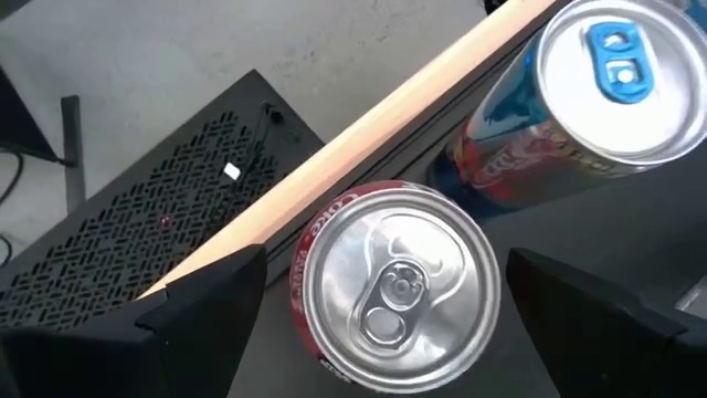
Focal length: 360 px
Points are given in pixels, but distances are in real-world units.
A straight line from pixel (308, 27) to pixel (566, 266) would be 125.6 cm long.
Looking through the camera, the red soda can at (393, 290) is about 9.9 cm away.
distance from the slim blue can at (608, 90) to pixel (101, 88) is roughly 139.6 cm
